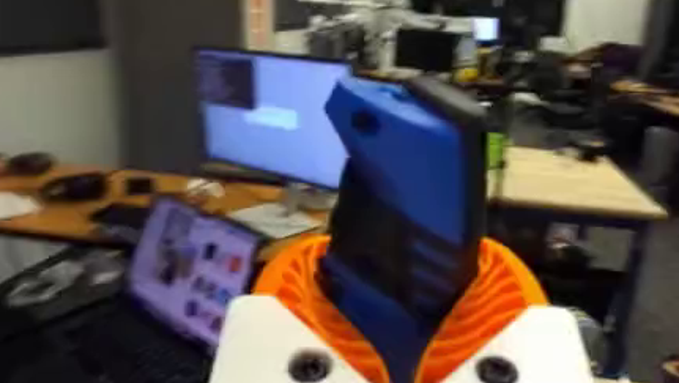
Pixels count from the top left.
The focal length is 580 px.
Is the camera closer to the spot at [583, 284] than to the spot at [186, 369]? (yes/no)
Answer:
no
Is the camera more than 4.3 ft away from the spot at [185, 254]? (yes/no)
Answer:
no
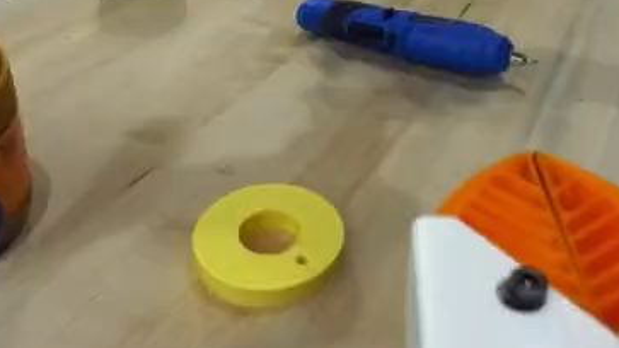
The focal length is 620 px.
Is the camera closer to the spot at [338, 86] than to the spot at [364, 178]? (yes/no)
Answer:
no
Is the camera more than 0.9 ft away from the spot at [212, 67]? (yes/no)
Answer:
yes
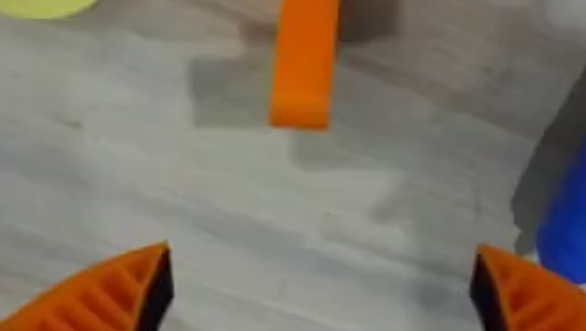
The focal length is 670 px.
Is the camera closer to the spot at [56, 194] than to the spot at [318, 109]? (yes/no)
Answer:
no
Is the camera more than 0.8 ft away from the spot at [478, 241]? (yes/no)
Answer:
yes
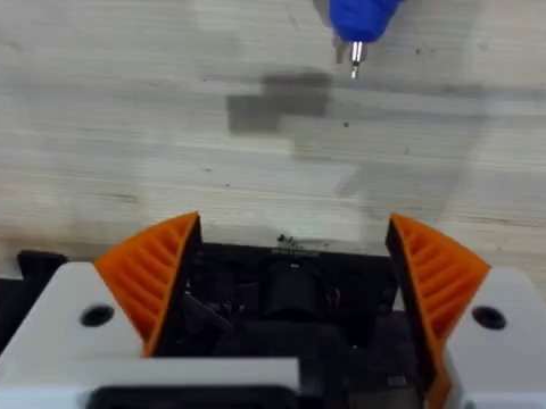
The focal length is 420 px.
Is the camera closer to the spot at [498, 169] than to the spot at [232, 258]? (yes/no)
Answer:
yes
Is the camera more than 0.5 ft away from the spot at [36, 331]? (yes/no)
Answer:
no
